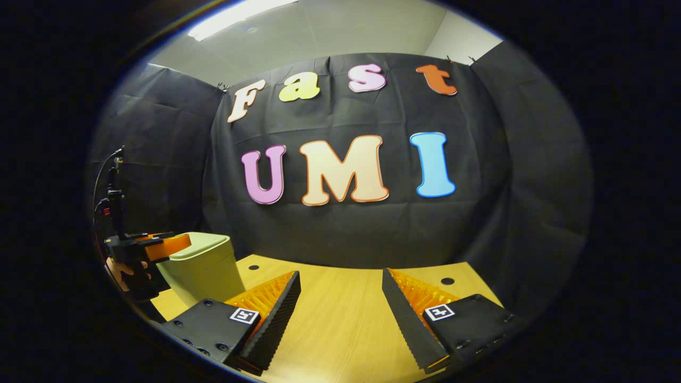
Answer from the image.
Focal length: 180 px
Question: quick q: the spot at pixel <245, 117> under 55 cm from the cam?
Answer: no

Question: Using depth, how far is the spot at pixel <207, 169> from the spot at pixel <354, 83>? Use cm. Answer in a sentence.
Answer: They're about 105.2 cm apart.

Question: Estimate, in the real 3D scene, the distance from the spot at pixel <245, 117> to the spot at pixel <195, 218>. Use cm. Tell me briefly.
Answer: About 78.4 cm apart.

